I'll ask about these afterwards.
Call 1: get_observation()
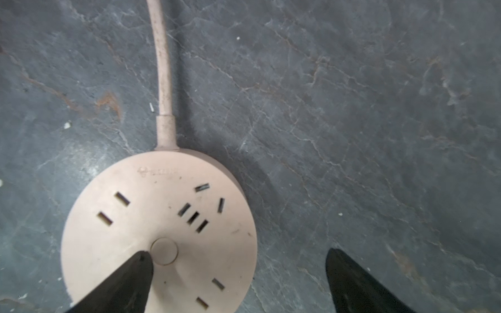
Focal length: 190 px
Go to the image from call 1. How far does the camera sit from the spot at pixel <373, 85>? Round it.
About 14 cm.
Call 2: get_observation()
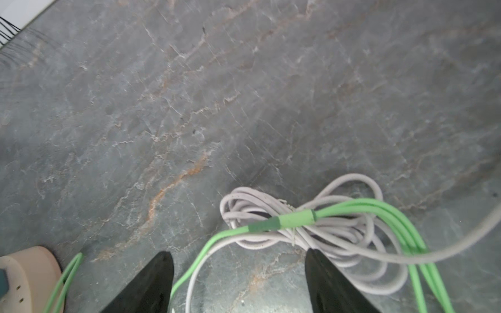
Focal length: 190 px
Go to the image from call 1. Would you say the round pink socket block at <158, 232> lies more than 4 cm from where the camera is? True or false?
True.
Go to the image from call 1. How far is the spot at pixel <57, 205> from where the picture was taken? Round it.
About 11 cm.
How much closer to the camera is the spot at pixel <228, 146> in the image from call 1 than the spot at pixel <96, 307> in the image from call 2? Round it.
6 cm.
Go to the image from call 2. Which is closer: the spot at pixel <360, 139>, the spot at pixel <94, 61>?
The spot at pixel <360, 139>.
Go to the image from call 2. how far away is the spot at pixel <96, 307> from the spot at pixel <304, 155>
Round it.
About 26 cm.
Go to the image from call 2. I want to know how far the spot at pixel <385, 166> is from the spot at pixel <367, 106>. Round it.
About 4 cm.
